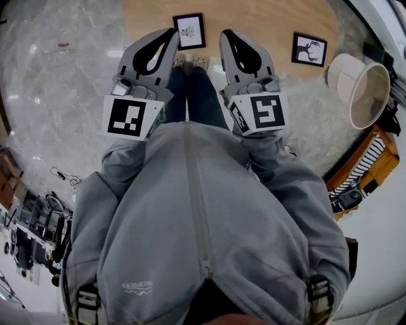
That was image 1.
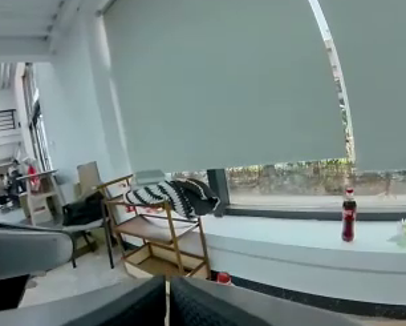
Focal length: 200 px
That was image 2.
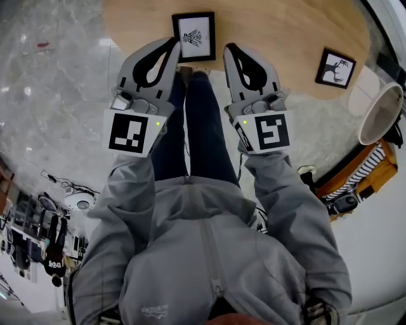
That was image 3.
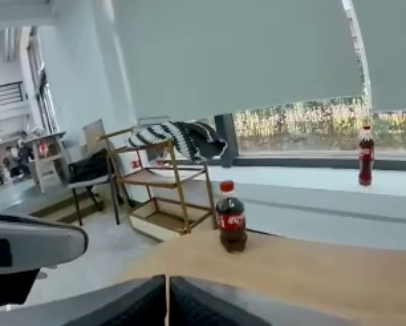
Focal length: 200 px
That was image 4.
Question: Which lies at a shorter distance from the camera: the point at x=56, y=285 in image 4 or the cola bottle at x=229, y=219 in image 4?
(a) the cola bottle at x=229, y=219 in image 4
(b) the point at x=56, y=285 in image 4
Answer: a

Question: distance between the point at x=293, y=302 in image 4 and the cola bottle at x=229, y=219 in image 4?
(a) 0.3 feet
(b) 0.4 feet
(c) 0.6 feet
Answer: c

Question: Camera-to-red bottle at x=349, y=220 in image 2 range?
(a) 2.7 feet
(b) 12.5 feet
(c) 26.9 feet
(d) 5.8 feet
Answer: a

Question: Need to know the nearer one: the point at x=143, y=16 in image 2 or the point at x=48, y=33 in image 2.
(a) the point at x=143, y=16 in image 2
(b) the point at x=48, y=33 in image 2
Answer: a

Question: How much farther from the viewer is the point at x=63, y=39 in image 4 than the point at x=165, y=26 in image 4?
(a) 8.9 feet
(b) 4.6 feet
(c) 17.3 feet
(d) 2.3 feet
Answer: d

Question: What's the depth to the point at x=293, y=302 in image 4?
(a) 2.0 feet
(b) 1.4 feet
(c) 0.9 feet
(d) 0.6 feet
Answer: c

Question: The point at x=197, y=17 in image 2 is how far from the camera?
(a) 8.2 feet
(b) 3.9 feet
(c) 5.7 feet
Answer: b

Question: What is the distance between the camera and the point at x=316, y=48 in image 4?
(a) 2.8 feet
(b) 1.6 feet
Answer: a

